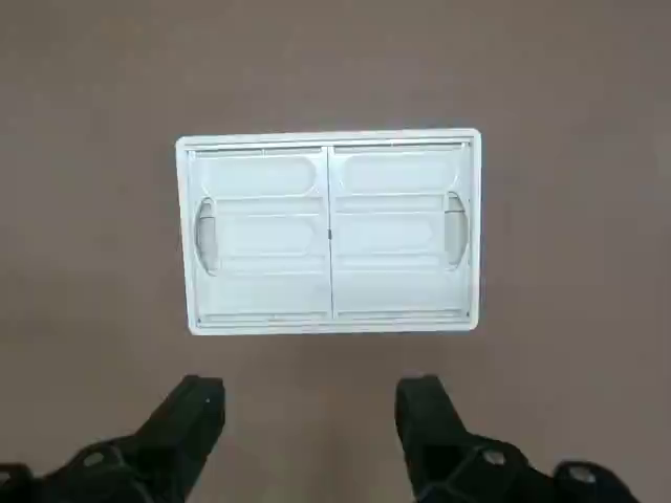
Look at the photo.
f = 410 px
Question: Work out how far the white folding storage box at x=329, y=231 is from the camera's viewpoint. A rough figure will do.
Answer: 23 inches.

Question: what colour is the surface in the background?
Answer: greyish brown

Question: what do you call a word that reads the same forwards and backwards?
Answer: it's called a palindrome, like "level".

Question: Could you tell me how far apart the white folding storage box at x=329, y=231 and the point at x=586, y=16 really are? A rough figure will do.
Answer: 18 inches.

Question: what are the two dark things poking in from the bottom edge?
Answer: gripper fingers

Question: is the spot at x=95, y=83 closer than 9 inches to the camera
Reply YES or NO.
Answer: NO.

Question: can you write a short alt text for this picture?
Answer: a rectangular plastic item with two panels lies on a plain surface in front of a robot gripper.

